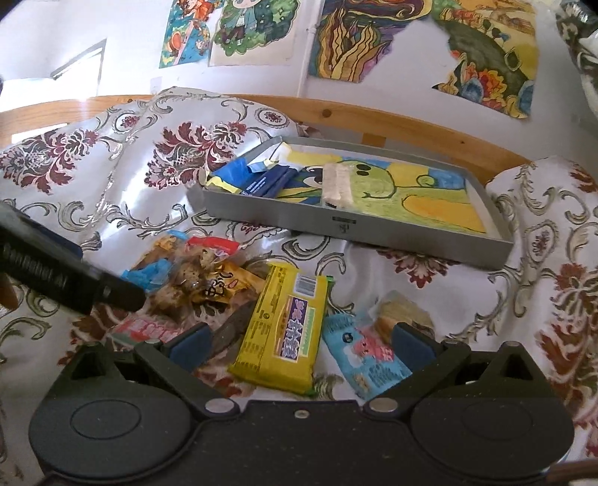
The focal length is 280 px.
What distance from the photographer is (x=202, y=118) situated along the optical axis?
42.4 centimetres

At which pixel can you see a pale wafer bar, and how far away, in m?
(338, 185), 0.315 m

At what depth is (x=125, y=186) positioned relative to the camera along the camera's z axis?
296mm

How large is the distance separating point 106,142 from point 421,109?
0.617 m

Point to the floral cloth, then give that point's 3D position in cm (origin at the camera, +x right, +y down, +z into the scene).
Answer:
(111, 209), at (-21.6, -5.5, 26.1)

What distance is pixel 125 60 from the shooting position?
28.57 inches

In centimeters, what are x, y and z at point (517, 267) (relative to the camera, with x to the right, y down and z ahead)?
(23.4, 1.1, 23.7)

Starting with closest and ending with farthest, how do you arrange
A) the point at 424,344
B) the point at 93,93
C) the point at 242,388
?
the point at 424,344
the point at 242,388
the point at 93,93

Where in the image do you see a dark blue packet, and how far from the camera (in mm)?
[271,182], 357 mm

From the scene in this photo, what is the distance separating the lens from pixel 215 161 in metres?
0.382

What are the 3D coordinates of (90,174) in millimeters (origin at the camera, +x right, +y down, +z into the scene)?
(-318, -126, 316)

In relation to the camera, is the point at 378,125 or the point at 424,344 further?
the point at 378,125

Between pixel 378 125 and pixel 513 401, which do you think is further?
pixel 378 125

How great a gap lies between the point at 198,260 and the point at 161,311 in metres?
0.059

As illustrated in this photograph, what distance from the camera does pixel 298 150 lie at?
47.8 cm

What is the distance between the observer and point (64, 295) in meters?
0.095

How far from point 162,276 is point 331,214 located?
0.553ft

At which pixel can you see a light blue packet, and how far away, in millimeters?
(368,359), 186 millimeters

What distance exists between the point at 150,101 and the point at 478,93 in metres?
0.672

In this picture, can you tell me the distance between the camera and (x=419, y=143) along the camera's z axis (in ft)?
1.572

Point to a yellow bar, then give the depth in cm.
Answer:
(286,329), 18.8 cm

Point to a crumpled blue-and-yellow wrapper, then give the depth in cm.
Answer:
(232,175), 35.0 cm

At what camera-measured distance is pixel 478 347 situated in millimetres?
196
